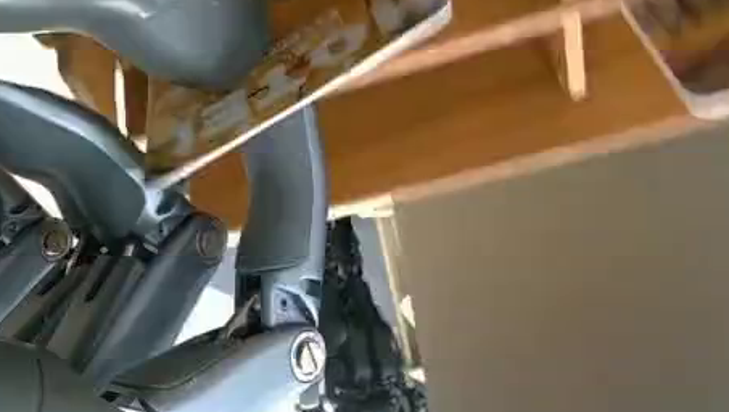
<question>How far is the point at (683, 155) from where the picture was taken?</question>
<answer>about 0.31 m</answer>
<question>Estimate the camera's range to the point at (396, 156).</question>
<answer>about 0.17 m</answer>
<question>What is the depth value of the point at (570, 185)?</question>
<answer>about 0.31 m</answer>
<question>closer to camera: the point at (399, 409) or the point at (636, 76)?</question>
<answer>the point at (636, 76)</answer>
